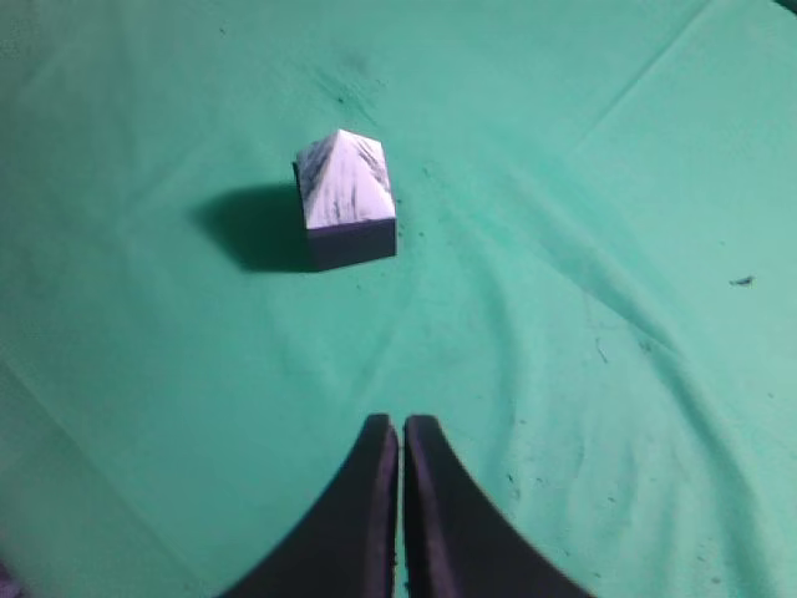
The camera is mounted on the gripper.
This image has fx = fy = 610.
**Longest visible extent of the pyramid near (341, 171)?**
I make the pyramid near (341, 171) about 0.093 m.

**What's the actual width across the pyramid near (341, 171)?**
My estimate is 0.060 m.

